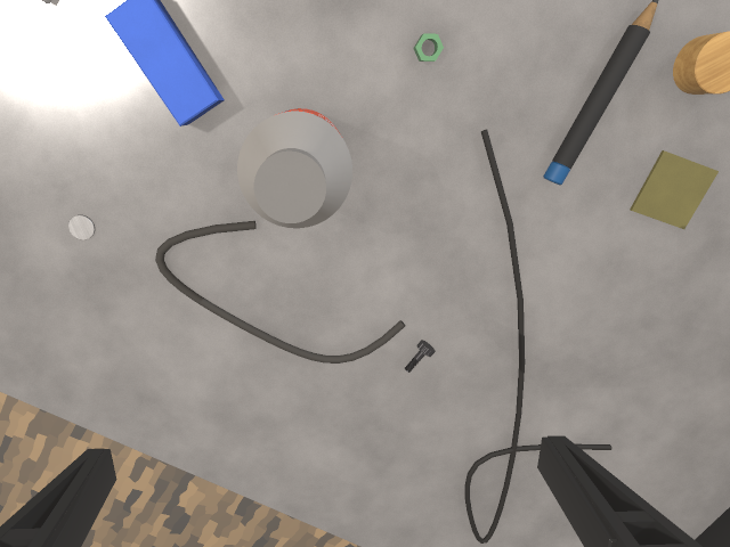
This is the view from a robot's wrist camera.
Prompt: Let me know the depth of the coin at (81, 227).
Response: approx. 34.6 centimeters

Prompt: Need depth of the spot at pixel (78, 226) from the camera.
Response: approx. 34.6 centimeters

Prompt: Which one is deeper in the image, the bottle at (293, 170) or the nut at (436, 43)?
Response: the nut

